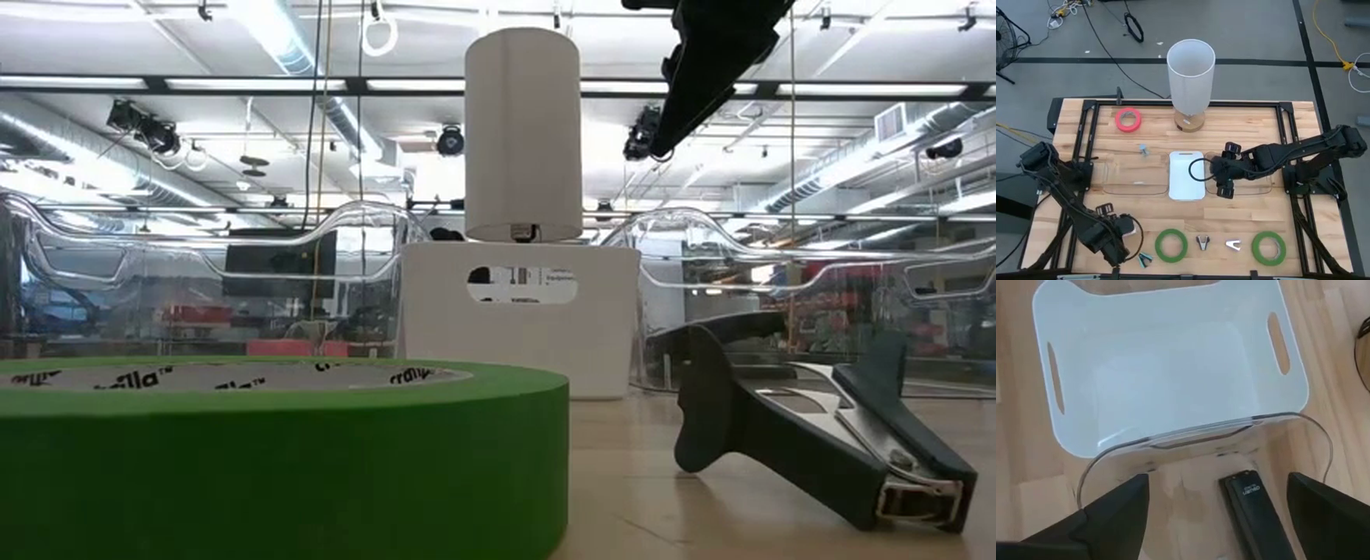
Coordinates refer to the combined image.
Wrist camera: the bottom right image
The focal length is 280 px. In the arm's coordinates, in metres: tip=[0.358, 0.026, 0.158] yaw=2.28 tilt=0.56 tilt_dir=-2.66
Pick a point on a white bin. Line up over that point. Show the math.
White bin: at (1167, 362)
Going straight down, the gripper lands at: (1181, 487)
Error right in the picture ≈ -0.018 m
Error up in the picture ≈ 0.126 m
Picture right, in the arm's axes = (cos(yaw), sin(yaw)) = (cos(2.28), sin(2.28)) = (-0.651, 0.759)
Picture up, in the arm's axes = (-sin(yaw), cos(yaw)) = (-0.759, -0.651)
Move = error right × picture right + error up × picture up = -0.018 × (-0.651, 0.759) + 0.126 × (-0.759, -0.651) = (-0.084, -0.096) m
Goal = tip + move = (0.358, 0.026) + (-0.084, -0.096) = (0.274, -0.070) m
Distance to move = √((-0.084)² + (-0.096)²) = 0.128 m
Lined up already (within 0.02 m)? 0.128 ≥ 0.02, so no
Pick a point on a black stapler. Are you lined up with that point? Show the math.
Black stapler: at (1253, 530)
Going straight down, the gripper lands at: (1181, 487)
Error right in the picture ≈ 0.057 m
Error up in the picture ≈ -0.036 m
Picture right, in the arm's axes = (cos(yaw), sin(yaw)) = (cos(2.28), sin(2.28)) = (-0.651, 0.759)
Picture up, in the arm's axes = (-sin(yaw), cos(yaw)) = (-0.759, -0.651)
Move = error right × picture right + error up × picture up = 0.057 × (-0.651, 0.759) + (-0.036) × (-0.759, -0.651) = (-0.010, 0.067) m
Goal = tip + move = (0.358, 0.026) + (-0.010, 0.067) = (0.348, 0.093) m
Distance to move = √((-0.010)² + 0.067²) = 0.068 m
Lined up (within 0.02 m)? 0.068 ≥ 0.02, so no
